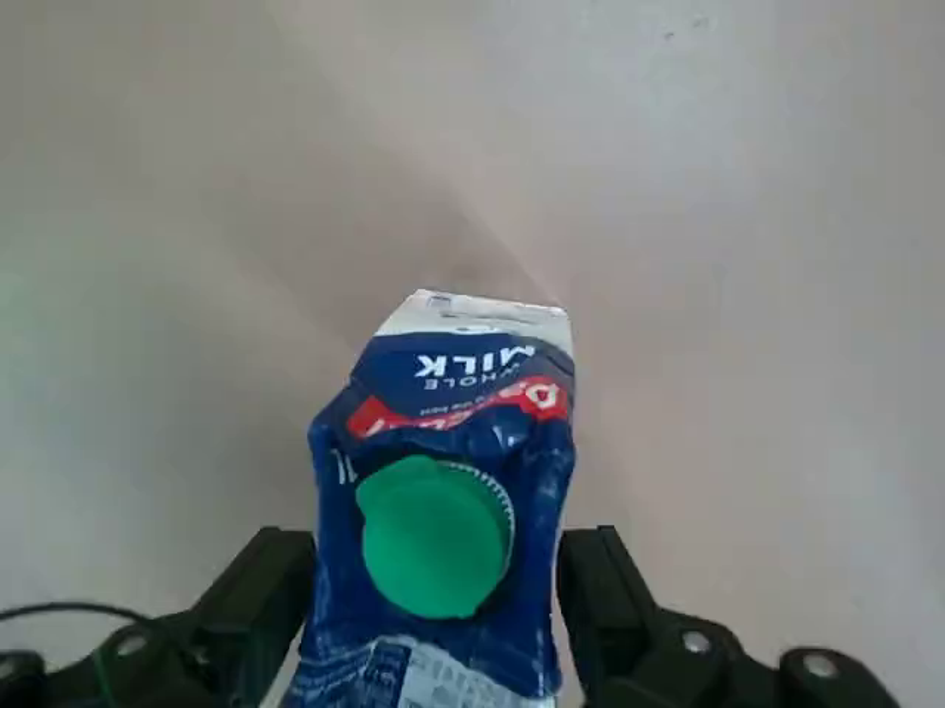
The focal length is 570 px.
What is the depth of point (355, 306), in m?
0.303
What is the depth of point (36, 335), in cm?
32.4
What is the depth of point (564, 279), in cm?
28.9
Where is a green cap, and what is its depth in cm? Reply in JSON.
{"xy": [437, 519], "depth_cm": 11.8}
